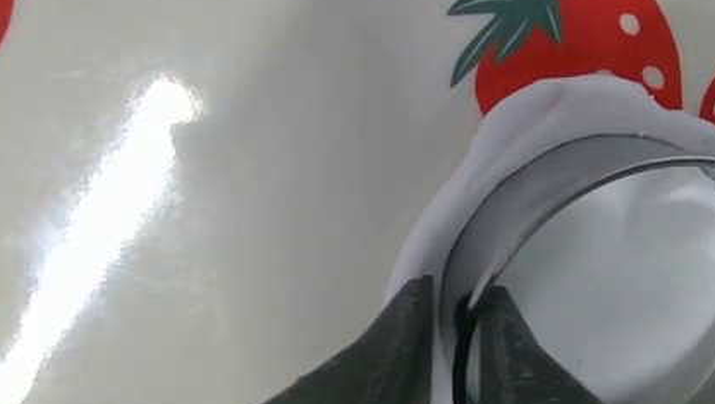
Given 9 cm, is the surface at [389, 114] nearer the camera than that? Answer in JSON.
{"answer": false}
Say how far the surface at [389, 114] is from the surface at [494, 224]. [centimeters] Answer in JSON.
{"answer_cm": 3.1}
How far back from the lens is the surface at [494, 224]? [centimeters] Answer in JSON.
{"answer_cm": 15.0}
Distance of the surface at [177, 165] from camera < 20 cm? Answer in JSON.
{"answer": true}
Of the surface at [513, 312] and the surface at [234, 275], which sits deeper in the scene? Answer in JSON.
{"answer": "surface at [234, 275]"}
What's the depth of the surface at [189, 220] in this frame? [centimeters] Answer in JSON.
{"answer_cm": 15.7}
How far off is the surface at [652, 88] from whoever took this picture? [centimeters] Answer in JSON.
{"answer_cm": 15.7}
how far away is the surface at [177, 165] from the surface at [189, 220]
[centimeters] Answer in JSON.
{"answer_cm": 1.1}
